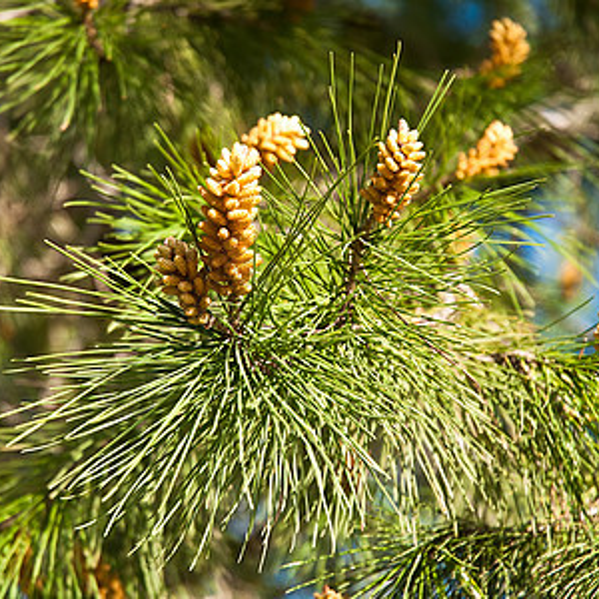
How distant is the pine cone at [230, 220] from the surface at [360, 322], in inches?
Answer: The 3D distance between the surface at [360, 322] and the pine cone at [230, 220] comes to 2 inches.
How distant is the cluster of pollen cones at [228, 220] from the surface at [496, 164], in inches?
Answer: The 3D distance between the surface at [496, 164] and the cluster of pollen cones at [228, 220] comes to 4 inches.
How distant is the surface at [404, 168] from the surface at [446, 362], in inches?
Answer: The 3D distance between the surface at [446, 362] and the surface at [404, 168] comes to 2 inches.
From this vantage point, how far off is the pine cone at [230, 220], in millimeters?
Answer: The camera is separated from the pine cone at [230, 220] by 262 millimeters.
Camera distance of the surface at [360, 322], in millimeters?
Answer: Along the camera's viewing axis, the surface at [360, 322] is 287 millimeters out.
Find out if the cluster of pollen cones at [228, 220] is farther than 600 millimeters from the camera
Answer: No.
